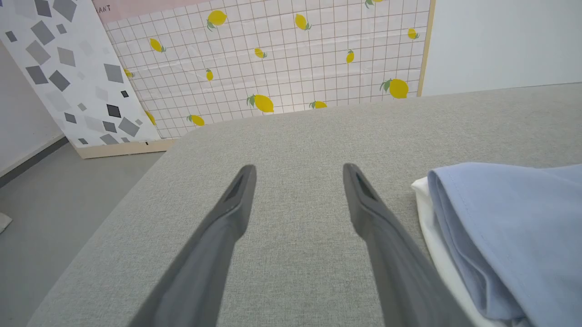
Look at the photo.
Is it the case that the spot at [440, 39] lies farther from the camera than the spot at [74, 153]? No
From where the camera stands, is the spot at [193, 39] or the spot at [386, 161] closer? The spot at [386, 161]
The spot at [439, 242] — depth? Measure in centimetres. 18.9 cm
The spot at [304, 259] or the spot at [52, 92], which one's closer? The spot at [304, 259]
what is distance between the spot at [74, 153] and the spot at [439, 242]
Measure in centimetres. 188.5 cm
